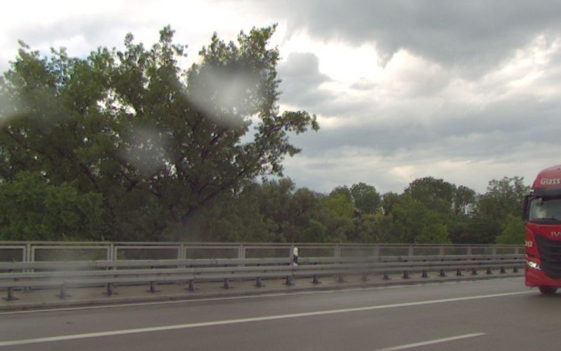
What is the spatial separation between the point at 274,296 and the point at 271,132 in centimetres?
1930

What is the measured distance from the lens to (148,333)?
10.4 m

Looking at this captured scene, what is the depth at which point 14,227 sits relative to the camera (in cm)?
2786

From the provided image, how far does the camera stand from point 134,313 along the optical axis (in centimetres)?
1328

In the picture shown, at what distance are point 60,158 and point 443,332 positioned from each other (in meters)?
30.3

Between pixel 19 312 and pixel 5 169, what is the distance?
96.3 feet

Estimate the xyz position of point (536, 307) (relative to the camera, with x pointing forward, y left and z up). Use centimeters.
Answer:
(1554, -578, -291)

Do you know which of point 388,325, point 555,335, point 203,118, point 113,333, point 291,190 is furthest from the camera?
point 291,190

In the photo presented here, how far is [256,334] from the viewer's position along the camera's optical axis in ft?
34.9

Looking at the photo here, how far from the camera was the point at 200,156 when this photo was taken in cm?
3542

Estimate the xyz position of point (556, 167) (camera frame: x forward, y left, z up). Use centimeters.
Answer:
(2065, -810, 17)

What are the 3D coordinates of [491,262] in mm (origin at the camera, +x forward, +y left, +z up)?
(30357, -9306, -3758)

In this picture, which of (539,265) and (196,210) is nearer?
(539,265)

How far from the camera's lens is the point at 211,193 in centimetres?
3534

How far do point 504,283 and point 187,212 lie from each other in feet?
56.7

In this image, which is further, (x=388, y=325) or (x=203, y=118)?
(x=203, y=118)

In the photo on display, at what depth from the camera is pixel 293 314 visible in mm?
13605

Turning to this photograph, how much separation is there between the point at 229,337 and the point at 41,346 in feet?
9.33

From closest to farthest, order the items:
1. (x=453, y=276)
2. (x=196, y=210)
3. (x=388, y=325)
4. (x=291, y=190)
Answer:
(x=388, y=325), (x=453, y=276), (x=196, y=210), (x=291, y=190)

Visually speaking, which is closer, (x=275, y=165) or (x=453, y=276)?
(x=453, y=276)

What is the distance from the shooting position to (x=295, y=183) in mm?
63745

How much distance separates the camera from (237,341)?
970 centimetres

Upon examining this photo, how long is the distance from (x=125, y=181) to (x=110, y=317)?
26256 mm
